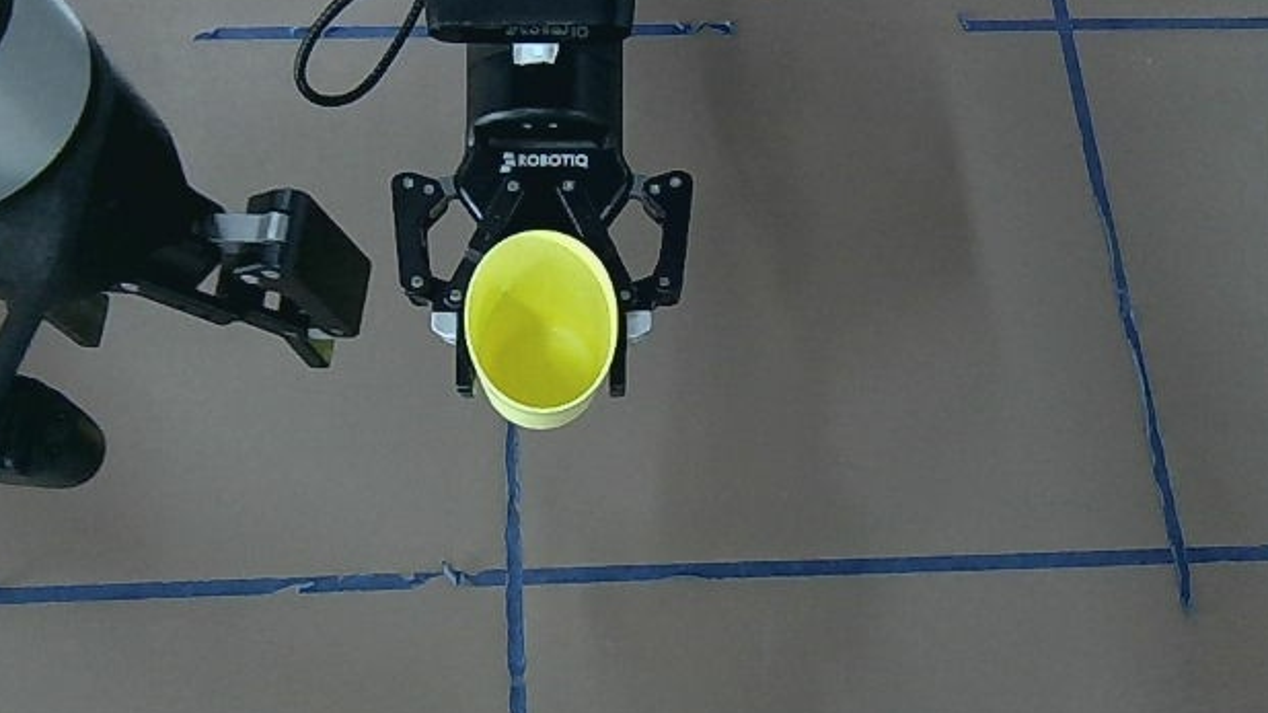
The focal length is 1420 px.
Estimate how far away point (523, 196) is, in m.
0.66
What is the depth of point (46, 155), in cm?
35.9
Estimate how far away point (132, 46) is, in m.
0.98
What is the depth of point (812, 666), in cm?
81.9
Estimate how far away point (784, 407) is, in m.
0.89
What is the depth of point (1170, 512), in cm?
87.3
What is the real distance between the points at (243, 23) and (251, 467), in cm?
33.5
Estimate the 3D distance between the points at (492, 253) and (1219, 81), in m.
0.62
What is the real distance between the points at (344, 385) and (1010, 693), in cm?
43.8
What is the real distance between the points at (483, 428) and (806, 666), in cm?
24.1
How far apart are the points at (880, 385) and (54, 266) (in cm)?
59.5
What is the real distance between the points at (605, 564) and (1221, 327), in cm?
43.4
